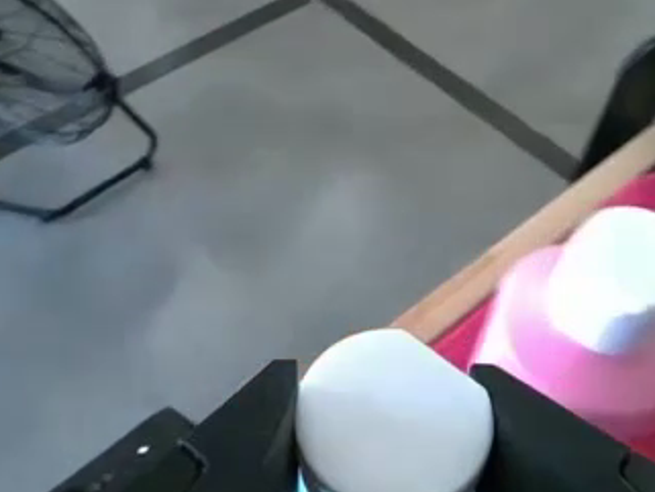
| the point at column 631, row 376 depth estimate | 0.15m |
| the point at column 270, row 292 depth value | 1.36m |
| larger camera distance the point at column 203, row 205 or the point at column 207, row 21 | The point at column 207, row 21 |
| measured distance the point at column 451, row 76 to the point at column 298, row 176 | 0.54m |
